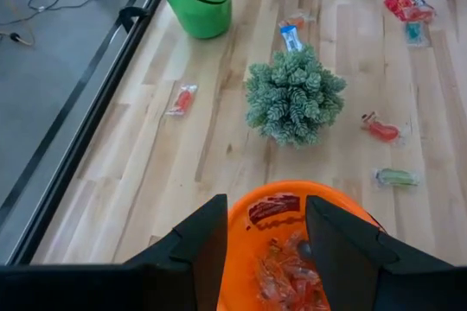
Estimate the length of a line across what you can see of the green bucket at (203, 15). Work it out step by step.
True size ≈ 11.2 cm
Opposite edges: (178, 19), (231, 19)
Size in pixels = 231 - 178 = 53 px
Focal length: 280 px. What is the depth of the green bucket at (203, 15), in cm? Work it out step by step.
Depth = focal length · true size / size in pixels = 280 · 11.2 / 53 = 59.2 cm
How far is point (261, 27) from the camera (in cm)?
62.4
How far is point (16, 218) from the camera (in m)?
1.477
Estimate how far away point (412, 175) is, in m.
0.414
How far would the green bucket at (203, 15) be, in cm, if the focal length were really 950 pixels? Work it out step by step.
Depth = focal length · true size / size in pixels = 950 · 11.2 / 53 = 200.8 cm
